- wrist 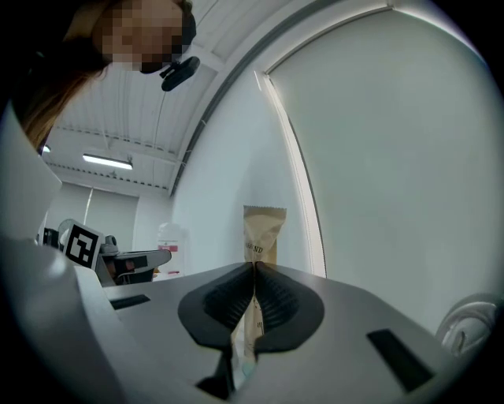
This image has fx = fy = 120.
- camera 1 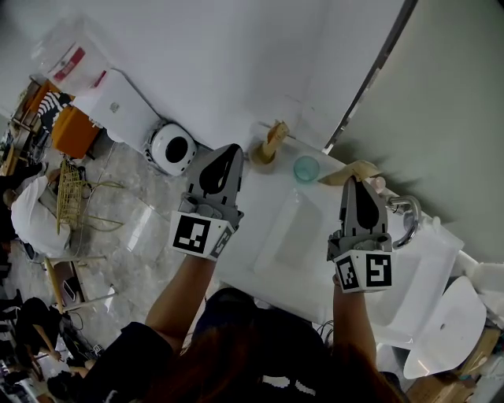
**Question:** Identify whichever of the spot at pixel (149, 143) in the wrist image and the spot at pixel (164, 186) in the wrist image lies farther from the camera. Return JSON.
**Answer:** {"result": "spot at pixel (164, 186) in the wrist image"}

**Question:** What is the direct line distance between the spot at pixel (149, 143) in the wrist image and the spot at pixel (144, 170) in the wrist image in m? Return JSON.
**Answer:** {"result_m": 1.31}

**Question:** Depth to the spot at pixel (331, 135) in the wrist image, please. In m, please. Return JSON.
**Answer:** {"result_m": 0.37}

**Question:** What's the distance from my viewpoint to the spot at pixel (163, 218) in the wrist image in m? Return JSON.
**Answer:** {"result_m": 3.58}

